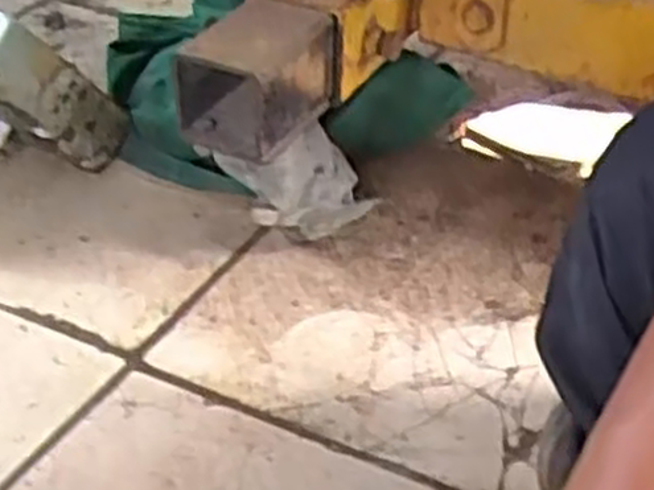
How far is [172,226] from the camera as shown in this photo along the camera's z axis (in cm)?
74.9

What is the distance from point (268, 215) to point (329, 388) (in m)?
0.134

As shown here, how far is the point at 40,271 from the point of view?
0.698 meters

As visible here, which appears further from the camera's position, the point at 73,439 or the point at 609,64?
the point at 609,64

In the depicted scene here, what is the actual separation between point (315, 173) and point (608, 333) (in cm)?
30.4

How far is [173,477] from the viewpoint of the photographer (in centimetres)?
56.2

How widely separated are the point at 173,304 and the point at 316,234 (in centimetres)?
11.1

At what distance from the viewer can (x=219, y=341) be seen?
0.651 meters

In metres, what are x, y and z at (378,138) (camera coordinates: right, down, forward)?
(0.039, -0.082, 0.789)

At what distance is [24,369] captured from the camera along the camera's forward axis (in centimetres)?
62.4

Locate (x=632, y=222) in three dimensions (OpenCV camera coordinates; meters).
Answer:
(0.126, -0.009, 0.424)

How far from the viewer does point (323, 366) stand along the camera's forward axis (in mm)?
641

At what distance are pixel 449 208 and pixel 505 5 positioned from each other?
0.156m

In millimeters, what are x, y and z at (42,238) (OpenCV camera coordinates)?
(-200, -5, 728)

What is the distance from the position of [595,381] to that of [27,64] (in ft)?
1.387

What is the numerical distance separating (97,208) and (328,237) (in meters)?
0.172

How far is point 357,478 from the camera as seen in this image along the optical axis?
0.566 meters

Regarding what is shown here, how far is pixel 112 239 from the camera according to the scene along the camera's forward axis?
2.405ft

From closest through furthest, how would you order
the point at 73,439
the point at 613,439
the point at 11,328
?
1. the point at 613,439
2. the point at 73,439
3. the point at 11,328

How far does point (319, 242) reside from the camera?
733 millimetres

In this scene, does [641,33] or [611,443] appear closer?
[611,443]

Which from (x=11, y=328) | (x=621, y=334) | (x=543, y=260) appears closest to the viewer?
(x=621, y=334)

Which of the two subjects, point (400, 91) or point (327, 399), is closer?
point (327, 399)
